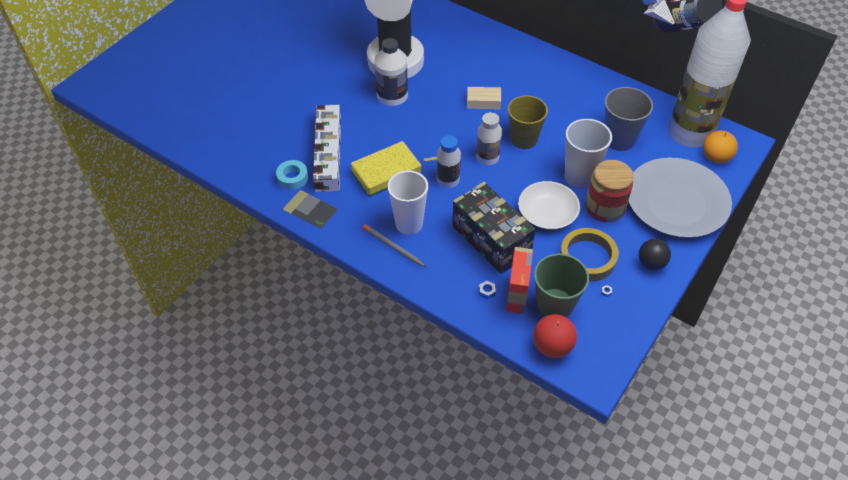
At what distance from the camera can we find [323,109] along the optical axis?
161.7 centimetres

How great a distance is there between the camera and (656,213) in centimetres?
150.0

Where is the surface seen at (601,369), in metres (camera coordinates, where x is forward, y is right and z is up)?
(1.317, 0.280, -0.204)

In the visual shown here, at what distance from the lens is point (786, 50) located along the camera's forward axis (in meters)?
1.615

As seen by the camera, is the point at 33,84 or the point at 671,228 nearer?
the point at 671,228

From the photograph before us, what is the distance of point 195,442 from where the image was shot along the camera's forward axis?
2.172m

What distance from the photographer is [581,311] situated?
1.382 metres

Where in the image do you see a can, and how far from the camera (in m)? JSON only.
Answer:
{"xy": [688, 14], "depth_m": 1.490}

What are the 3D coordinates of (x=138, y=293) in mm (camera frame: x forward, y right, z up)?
(2452, -839, -157)

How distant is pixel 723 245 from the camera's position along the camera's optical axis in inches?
81.79

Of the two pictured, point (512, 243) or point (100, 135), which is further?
point (100, 135)

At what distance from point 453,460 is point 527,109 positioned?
3.241 ft

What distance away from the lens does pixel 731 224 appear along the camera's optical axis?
6.604 ft

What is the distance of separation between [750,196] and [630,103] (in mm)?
515

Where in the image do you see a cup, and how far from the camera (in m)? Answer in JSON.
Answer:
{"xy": [585, 160], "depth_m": 1.465}

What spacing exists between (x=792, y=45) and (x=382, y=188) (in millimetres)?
835

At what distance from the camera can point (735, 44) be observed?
1410 millimetres

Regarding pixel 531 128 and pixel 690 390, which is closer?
pixel 531 128

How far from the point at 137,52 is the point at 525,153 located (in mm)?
857
